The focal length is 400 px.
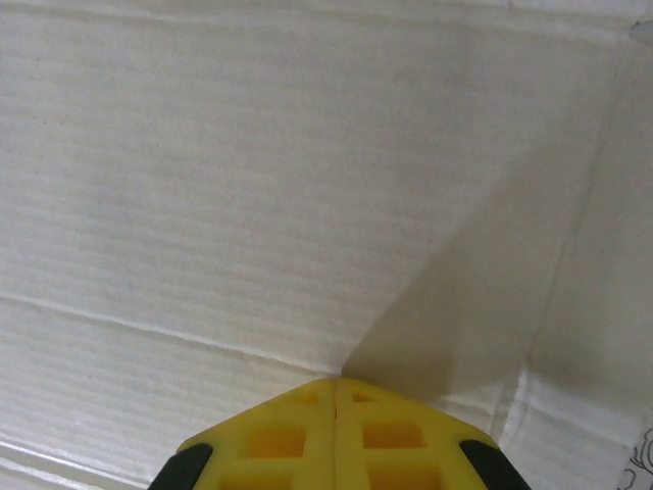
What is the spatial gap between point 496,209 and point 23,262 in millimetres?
115

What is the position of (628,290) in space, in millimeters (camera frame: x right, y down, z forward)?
(56, 9, 74)

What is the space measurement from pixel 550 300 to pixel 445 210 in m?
0.027

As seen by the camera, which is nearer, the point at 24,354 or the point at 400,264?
the point at 400,264

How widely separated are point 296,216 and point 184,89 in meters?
0.035

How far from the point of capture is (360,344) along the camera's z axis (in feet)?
0.291

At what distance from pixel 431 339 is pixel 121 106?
0.274ft

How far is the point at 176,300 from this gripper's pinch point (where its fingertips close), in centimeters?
4.4

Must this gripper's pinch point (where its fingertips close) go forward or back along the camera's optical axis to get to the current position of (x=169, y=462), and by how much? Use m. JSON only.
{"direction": "back", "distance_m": 0.035}

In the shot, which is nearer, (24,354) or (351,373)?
(351,373)

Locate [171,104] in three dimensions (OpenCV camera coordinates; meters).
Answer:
(-0.033, -0.029, 0.083)

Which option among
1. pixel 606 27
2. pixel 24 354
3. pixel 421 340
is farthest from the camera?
pixel 24 354

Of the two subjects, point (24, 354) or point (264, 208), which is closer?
point (264, 208)

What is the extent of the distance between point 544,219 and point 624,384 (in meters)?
0.038

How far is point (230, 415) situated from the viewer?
0.334 feet

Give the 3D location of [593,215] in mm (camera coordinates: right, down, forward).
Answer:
(48, -5, 72)

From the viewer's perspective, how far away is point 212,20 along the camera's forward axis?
0.253 feet

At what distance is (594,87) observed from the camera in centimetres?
6.7

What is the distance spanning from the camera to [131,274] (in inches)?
3.80

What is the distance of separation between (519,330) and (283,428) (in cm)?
5.1

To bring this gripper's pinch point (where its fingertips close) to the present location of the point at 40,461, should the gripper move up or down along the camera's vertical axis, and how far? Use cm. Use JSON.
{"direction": "down", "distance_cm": 3.2}

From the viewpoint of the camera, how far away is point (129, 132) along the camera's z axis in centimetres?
8.7

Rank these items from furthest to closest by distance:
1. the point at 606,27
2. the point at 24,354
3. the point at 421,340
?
the point at 24,354, the point at 421,340, the point at 606,27

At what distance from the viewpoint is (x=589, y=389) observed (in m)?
0.081

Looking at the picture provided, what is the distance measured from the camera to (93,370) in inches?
4.24

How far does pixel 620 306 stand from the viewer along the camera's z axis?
75 mm

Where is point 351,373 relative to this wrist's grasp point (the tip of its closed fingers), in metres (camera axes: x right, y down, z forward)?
(0.004, -0.006, -0.002)
